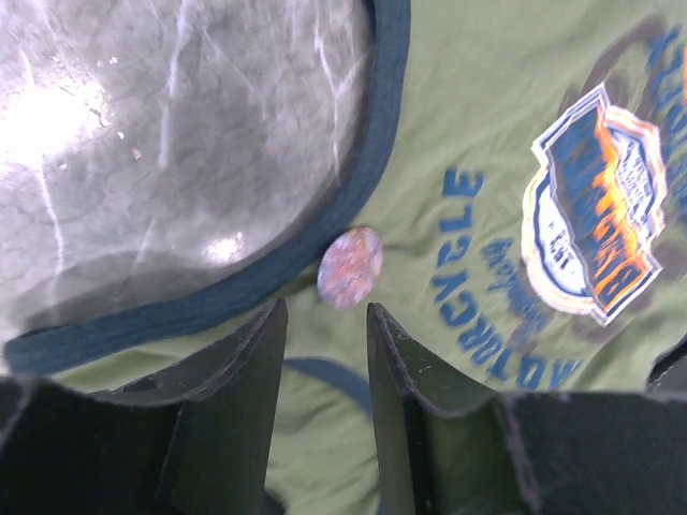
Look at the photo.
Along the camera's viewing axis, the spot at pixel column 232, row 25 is 166 mm out.
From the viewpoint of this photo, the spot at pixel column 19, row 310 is 173 mm away.
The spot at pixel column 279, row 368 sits 134 mm from the camera.
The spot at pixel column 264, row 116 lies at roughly 184 mm from the camera.
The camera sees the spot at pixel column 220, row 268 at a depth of 201 mm.
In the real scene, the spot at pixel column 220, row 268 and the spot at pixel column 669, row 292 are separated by 373 mm, point to point.
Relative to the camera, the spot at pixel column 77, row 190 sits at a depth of 166 mm.
